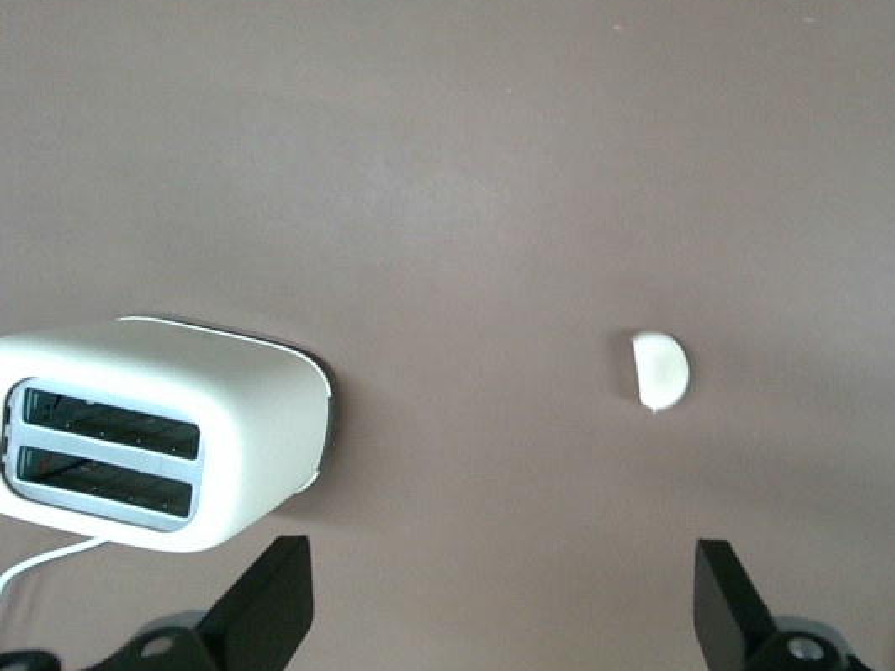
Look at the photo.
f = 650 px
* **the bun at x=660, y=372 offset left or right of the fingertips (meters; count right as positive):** 0.11
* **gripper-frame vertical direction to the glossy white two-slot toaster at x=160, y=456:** down
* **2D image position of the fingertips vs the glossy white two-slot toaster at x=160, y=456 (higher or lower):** lower
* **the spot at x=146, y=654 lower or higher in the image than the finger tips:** lower
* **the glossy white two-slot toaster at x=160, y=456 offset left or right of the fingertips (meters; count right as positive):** -0.26
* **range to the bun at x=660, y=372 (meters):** 0.55
